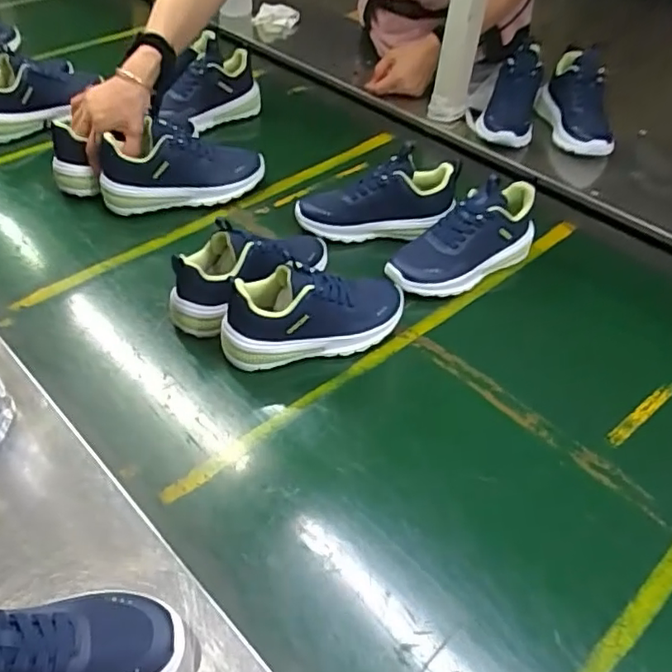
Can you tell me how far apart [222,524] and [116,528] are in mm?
95

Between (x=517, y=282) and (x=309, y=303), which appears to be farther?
(x=517, y=282)

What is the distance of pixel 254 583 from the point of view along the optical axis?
49.1 centimetres

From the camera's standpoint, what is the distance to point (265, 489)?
0.566 m

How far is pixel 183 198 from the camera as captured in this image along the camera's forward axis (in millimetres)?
858

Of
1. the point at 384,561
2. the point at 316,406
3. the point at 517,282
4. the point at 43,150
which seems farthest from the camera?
the point at 43,150

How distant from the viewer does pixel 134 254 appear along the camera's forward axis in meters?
0.821

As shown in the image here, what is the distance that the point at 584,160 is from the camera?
101.0 cm

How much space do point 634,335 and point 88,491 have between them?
2.261 feet

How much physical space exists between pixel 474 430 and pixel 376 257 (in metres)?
0.320

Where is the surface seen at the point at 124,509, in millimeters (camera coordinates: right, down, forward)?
(-187, 154, 508)

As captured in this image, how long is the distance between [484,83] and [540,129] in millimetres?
137

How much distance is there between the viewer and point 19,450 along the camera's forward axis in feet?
1.812

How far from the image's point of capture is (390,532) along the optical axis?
54.5cm

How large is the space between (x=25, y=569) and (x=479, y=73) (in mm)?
1070

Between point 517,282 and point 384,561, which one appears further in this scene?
point 517,282

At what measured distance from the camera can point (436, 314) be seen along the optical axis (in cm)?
75.4

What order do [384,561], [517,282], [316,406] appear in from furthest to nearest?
[517,282] > [316,406] > [384,561]

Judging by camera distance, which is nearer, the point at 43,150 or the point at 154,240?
the point at 154,240

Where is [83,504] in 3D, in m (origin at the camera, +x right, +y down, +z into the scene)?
(-0.226, 0.151, 0.510)

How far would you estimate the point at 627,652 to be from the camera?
0.489m

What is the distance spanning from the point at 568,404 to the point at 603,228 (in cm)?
28.6

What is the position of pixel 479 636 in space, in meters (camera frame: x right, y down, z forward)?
(0.117, 0.247, 0.487)
